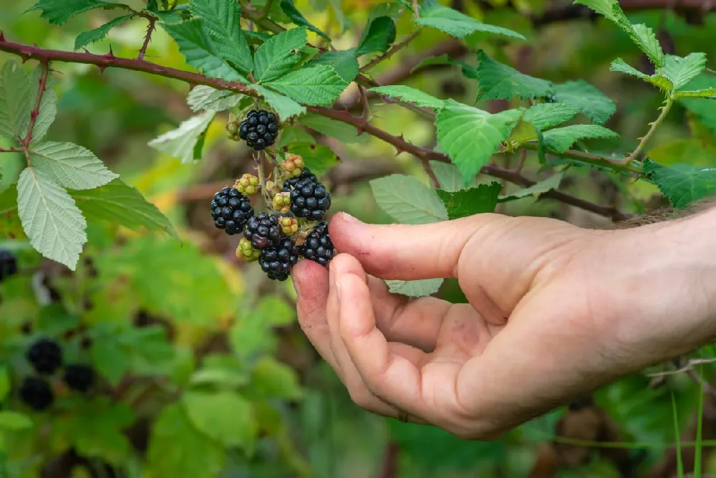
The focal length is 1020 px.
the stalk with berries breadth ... 4.7 centimetres
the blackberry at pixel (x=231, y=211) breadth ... 1.9 centimetres
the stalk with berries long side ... 6.8 centimetres
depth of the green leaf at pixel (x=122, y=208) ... 45.1 centimetres
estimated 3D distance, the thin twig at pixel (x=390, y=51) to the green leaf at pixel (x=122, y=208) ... 13.6 centimetres
